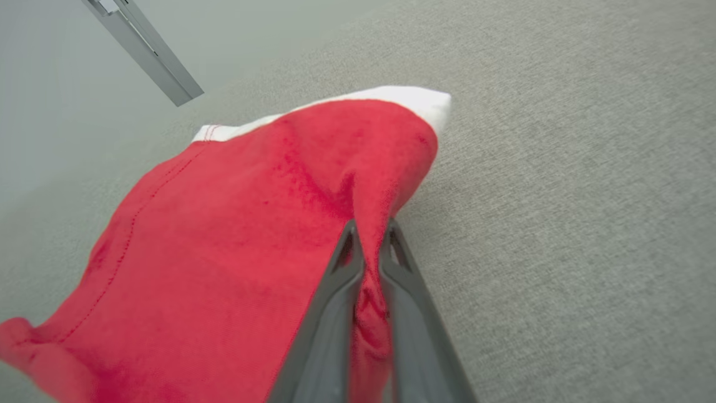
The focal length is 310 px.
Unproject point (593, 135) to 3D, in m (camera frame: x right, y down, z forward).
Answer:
(0.116, -0.032, 0.149)

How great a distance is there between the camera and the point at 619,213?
0.125 meters

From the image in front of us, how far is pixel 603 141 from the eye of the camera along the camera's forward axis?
145 mm

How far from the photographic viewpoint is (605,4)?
0.211 metres

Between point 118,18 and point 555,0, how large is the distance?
27.59 inches

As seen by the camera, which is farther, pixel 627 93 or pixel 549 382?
pixel 627 93

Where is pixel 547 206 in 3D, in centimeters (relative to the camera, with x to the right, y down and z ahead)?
(8.4, 0.2, 13.6)

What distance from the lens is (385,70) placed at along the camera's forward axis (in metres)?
0.245

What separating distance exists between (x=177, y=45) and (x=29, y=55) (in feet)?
0.895

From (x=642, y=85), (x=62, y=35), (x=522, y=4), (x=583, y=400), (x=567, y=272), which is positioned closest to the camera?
(x=583, y=400)

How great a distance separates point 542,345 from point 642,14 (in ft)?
0.743

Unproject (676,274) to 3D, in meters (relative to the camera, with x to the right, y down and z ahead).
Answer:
(0.115, 0.026, 0.106)

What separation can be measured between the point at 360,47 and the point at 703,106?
243 mm

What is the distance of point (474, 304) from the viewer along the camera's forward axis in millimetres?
123

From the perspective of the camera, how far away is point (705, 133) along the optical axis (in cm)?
13.0

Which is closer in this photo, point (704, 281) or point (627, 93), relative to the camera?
point (704, 281)

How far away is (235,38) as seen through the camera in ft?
2.035

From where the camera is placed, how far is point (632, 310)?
4.14 inches

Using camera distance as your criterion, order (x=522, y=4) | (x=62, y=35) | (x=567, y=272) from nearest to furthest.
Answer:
(x=567, y=272)
(x=522, y=4)
(x=62, y=35)

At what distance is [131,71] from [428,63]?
2.175 ft

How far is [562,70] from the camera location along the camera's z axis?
0.181m

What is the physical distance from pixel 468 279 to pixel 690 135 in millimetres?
121

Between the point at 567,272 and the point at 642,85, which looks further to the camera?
the point at 642,85
